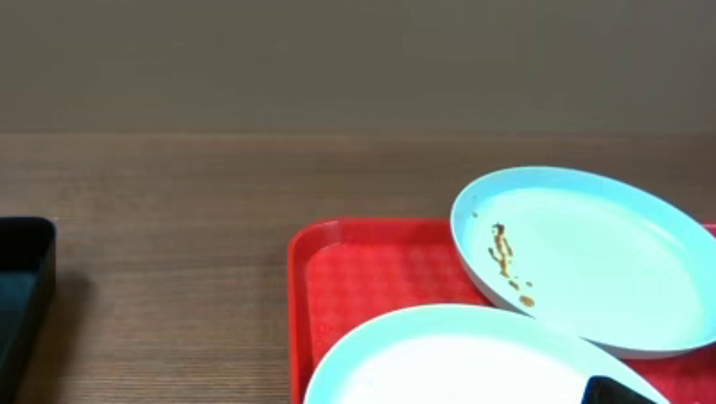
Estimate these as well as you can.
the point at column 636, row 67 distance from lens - 64.2cm
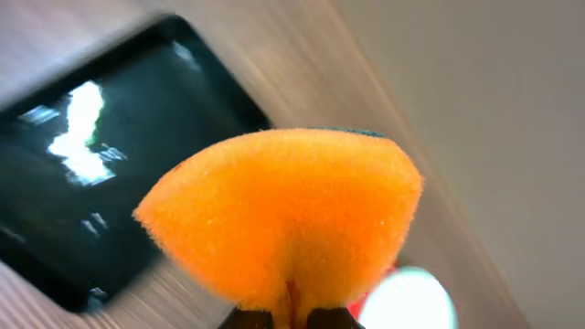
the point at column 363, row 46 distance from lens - 49.1cm
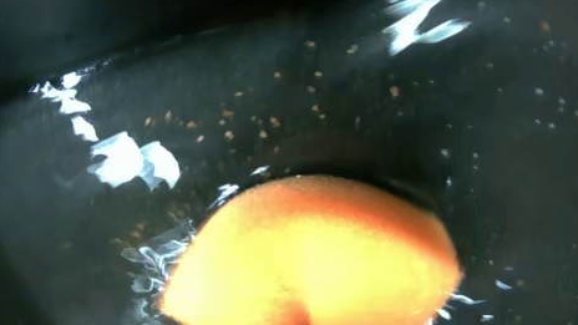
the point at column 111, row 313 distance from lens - 10.7cm
